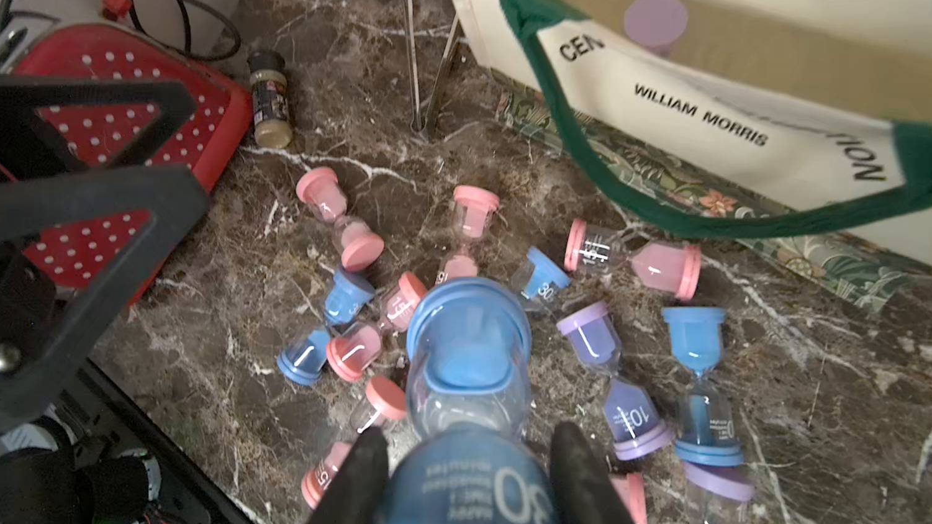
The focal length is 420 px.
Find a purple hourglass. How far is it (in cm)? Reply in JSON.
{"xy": [655, 21], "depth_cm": 30.6}
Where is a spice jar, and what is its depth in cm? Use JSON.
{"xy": [270, 97], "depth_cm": 47.9}
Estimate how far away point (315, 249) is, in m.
0.45
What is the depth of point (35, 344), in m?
0.12
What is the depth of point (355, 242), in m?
0.39
